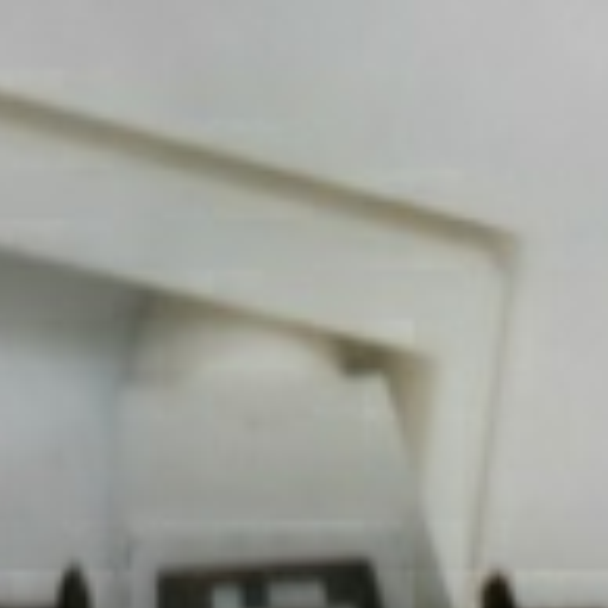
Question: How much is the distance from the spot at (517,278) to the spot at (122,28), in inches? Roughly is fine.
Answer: 2 in

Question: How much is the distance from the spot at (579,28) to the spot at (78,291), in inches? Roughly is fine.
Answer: 3 in

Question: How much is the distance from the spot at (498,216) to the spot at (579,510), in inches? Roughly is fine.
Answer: 1 in

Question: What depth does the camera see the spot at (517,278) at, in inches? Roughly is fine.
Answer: 5 in

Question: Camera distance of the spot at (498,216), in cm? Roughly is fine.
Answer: 12 cm

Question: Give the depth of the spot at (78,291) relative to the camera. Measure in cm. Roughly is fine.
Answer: 14 cm

